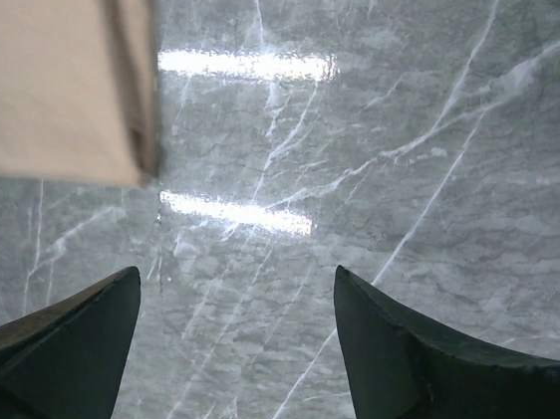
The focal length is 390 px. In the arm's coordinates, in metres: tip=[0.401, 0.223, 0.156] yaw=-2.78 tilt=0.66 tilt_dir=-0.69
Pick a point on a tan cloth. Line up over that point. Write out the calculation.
Tan cloth: at (40, 79)
Where the gripper would land: (317, 198)
Gap right in the image ≈ -0.235 m
Gap up in the image ≈ 0.085 m
Image right, in the arm's axes = (cos(yaw), sin(yaw)) = (cos(-2.78), sin(-2.78)) = (-0.935, -0.354)
Image up, in the arm's axes = (-sin(yaw), cos(yaw)) = (0.354, -0.935)
Move = gap right × image right + gap up × image up = -0.235 × (-0.935, -0.354) + 0.085 × (0.354, -0.935) = (0.250, 0.004) m
Target = tip + move = (0.401, 0.223) + (0.250, 0.004) = (0.651, 0.227) m
Distance to move = √(0.250² + 0.004²) = 0.250 m
Lined up before the move (within 0.02 m)? 0.250 ≥ 0.02, so no
